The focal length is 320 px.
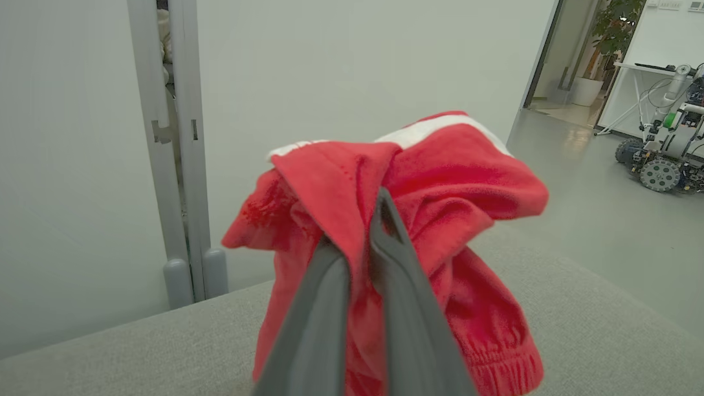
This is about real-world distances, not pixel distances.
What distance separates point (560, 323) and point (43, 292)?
0.766 metres

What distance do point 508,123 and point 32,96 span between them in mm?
1135

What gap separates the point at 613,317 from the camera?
1.416ft

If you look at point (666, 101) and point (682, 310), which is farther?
point (666, 101)

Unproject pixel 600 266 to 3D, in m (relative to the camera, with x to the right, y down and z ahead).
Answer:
(1.104, 0.304, 1.386)

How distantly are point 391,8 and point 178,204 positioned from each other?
54.7cm

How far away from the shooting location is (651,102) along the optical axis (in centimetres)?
283.5

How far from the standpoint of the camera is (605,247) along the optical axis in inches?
59.64

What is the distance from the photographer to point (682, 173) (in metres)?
2.042

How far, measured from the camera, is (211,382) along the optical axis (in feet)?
0.930

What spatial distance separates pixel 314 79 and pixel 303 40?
0.071 metres

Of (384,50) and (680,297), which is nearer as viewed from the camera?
(384,50)

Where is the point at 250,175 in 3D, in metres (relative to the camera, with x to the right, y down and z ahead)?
(-0.193, -0.043, 0.606)

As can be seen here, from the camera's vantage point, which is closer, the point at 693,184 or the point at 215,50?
the point at 215,50

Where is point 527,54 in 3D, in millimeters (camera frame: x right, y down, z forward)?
(528, -433, 918)

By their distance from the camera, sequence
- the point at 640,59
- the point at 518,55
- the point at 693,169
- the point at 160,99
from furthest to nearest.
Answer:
the point at 640,59
the point at 693,169
the point at 518,55
the point at 160,99

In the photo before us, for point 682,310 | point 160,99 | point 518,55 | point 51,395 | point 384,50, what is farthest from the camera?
point 682,310

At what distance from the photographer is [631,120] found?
3.075 meters

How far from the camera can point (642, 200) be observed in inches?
79.89

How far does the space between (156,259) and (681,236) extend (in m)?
2.442

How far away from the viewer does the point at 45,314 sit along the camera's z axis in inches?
20.39

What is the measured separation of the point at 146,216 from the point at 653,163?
2809mm

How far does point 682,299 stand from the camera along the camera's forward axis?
1.249 m
